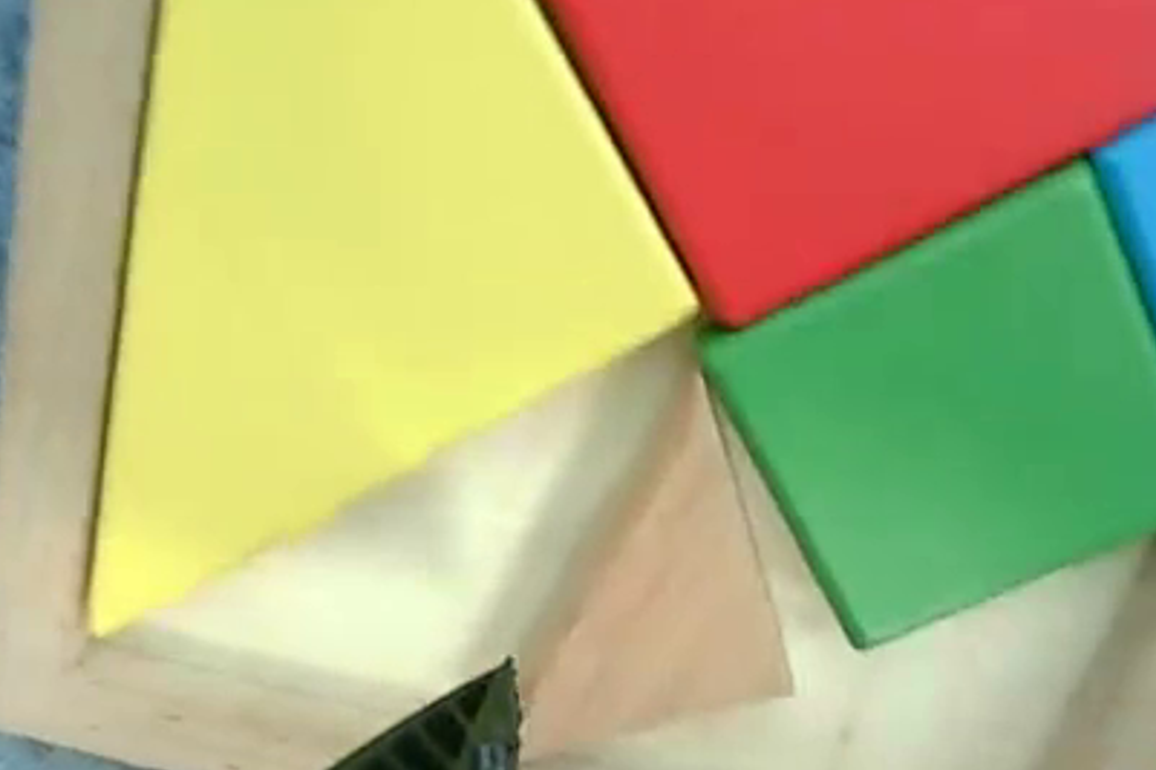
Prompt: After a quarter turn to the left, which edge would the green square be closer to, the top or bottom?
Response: Top.

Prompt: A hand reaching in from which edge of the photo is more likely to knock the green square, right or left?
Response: Right.

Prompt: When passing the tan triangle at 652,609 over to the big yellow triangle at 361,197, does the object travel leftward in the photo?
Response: Yes.

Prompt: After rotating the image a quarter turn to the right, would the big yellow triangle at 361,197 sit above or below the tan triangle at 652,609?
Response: Above.

